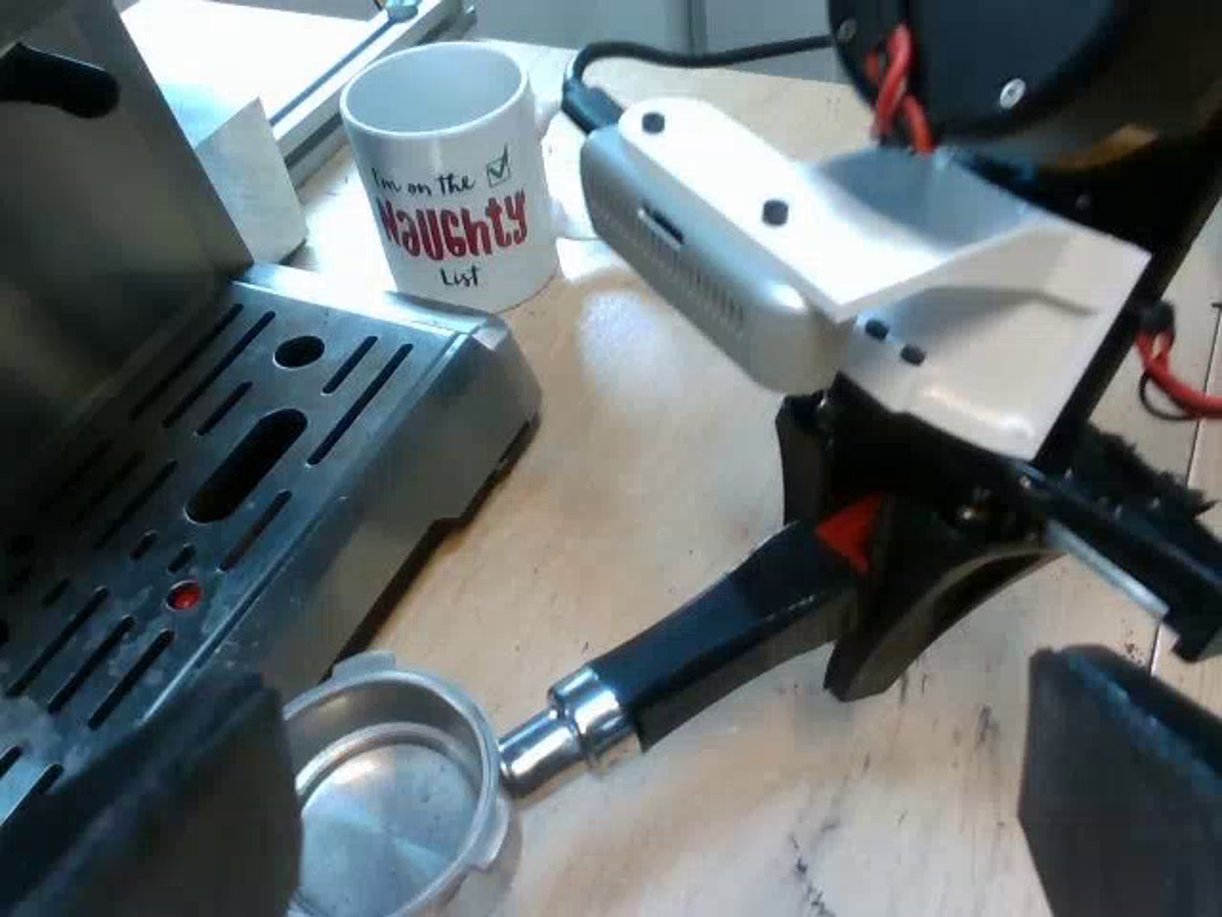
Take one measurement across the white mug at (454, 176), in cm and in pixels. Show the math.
Actual size ≈ 7.9 cm
Edges: (361, 176), (545, 176)
Size in the image = 545 - 361 = 184 px
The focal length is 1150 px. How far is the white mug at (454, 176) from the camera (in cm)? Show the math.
Distance = focal length × actual size / size in the image = 1150 × 7.9 / 184 = 49.4 cm
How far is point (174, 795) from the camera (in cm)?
9.1
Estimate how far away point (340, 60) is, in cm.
66.6
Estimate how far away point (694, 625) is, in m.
0.287
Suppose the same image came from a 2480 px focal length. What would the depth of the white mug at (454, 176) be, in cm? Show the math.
Distance = focal length × actual size / size in the image = 2480 × 7.9 / 184 = 106.5 cm
